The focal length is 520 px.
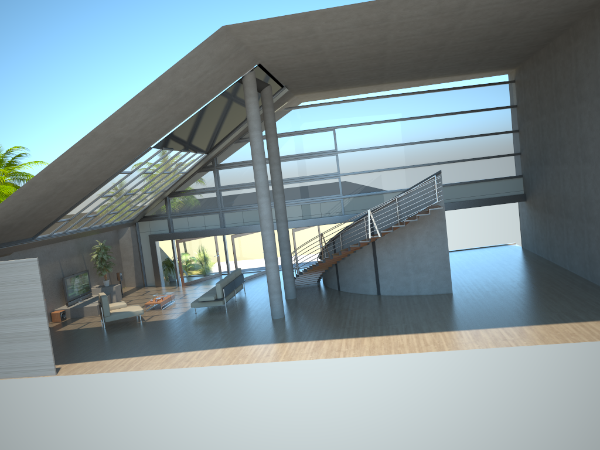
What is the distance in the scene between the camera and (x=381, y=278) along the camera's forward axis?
1599 cm

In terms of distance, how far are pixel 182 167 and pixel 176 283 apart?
6.00 meters

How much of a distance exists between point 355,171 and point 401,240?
559cm

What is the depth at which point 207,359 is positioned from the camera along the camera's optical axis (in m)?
11.9

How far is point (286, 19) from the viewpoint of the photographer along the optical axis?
10.7 m

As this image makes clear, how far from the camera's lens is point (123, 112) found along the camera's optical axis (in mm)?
11450

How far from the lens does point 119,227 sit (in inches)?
839

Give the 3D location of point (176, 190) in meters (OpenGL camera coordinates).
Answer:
(-5.20, 1.46, -21.82)

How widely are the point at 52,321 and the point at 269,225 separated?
8.90 meters

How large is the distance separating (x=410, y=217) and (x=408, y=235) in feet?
2.14

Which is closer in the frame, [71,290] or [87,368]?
[87,368]

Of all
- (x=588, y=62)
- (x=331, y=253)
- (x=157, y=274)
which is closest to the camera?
(x=588, y=62)

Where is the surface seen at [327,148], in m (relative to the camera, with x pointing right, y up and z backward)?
(1.07, 3.01, -20.45)

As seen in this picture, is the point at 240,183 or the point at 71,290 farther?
the point at 240,183

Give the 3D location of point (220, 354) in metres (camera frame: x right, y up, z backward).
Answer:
(-1.87, -3.03, -12.12)

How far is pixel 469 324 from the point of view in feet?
39.9

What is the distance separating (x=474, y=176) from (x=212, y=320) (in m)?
11.8

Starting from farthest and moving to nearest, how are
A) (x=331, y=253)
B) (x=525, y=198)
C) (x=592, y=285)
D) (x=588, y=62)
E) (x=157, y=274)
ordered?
(x=157, y=274) > (x=525, y=198) > (x=331, y=253) > (x=592, y=285) > (x=588, y=62)

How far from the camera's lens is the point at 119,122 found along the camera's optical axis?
11.8 metres

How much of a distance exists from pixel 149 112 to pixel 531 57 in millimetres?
13240

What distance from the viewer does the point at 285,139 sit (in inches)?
811

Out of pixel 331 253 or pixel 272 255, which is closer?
pixel 272 255

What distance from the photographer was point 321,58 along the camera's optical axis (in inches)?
574
